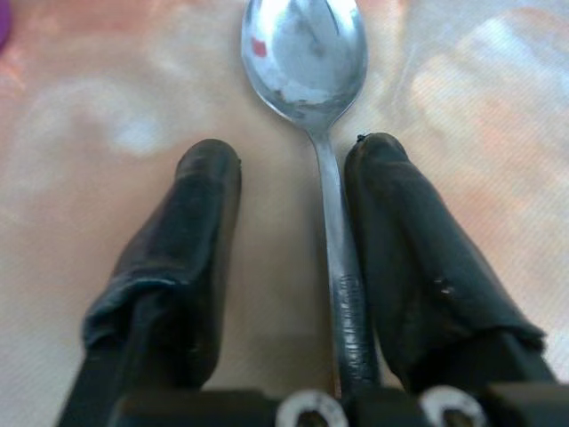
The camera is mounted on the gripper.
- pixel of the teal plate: Teal plate not found.
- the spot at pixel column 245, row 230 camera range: 3.8 inches.
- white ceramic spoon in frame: NO.
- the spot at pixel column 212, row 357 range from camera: 2.6 inches.
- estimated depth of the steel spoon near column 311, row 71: 4.3 inches.
